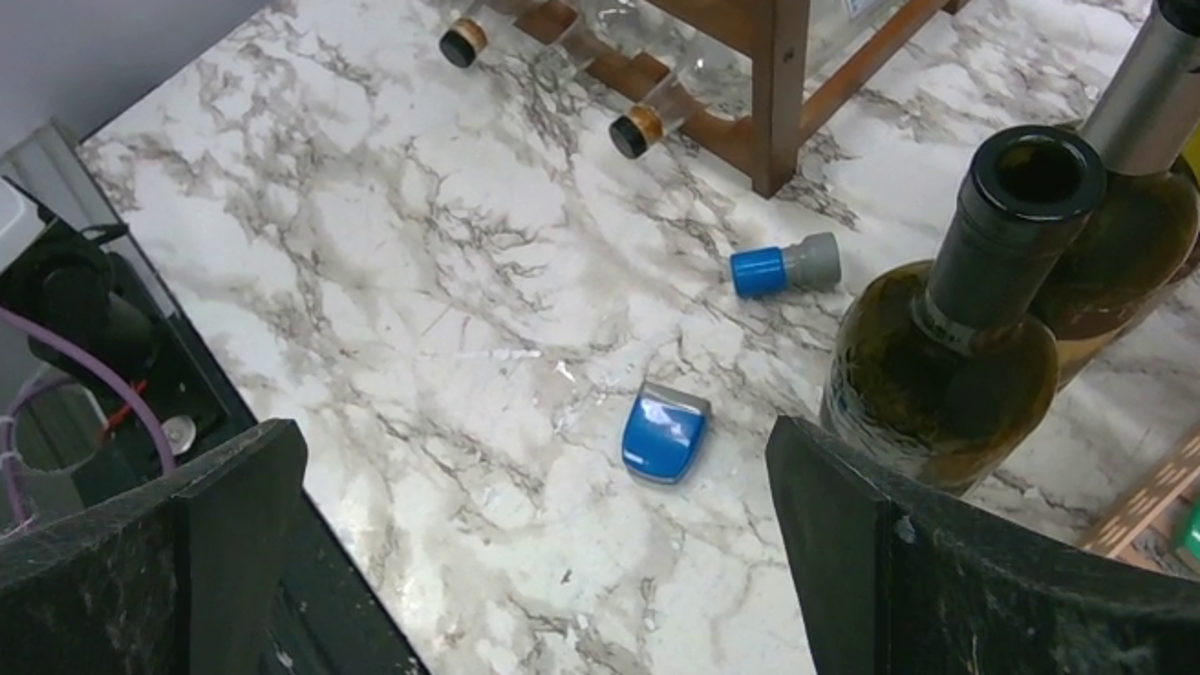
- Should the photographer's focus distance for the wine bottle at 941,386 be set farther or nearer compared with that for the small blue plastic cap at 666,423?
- nearer
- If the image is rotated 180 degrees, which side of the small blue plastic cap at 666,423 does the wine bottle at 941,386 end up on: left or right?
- left
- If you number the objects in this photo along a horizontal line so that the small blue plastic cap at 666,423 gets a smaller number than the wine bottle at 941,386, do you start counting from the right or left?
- left
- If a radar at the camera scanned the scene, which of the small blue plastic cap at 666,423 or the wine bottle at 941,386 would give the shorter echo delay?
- the wine bottle
